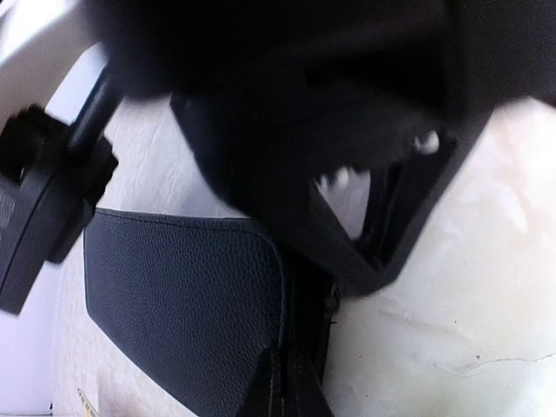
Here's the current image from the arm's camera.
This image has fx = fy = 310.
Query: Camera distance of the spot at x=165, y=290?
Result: Approx. 16.5 centimeters.
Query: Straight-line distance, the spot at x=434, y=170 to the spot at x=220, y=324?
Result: Approx. 11.4 centimeters.
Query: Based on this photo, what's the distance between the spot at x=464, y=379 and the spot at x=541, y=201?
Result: Approx. 6.5 centimeters.
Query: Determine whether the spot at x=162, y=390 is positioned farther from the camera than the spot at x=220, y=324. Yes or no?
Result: Yes.
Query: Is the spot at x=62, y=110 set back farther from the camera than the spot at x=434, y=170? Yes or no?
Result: Yes.
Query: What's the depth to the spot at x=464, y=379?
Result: Approx. 8.0 centimeters.
